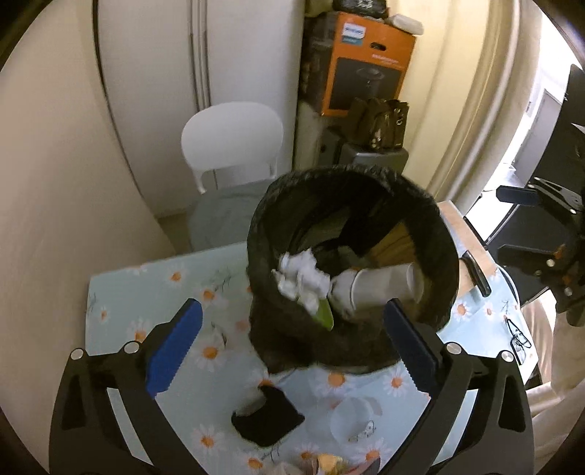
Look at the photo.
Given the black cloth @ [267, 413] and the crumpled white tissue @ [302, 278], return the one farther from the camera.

the crumpled white tissue

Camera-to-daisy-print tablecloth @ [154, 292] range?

0.347 m

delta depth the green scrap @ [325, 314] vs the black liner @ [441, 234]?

0.068 m

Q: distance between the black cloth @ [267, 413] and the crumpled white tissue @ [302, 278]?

0.196 m

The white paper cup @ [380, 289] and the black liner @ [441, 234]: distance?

0.109 m

